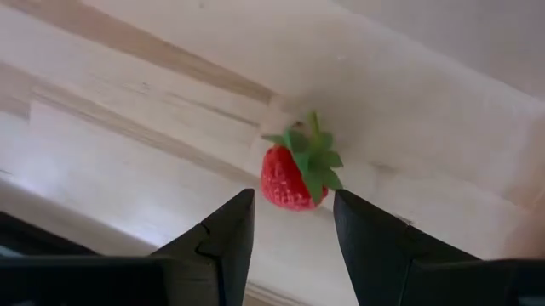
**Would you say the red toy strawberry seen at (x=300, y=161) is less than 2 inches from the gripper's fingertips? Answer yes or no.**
yes

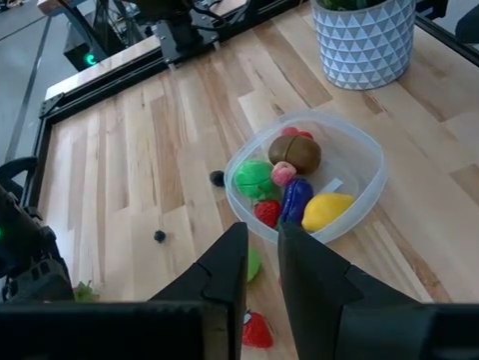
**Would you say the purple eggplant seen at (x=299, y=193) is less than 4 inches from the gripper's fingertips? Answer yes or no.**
no

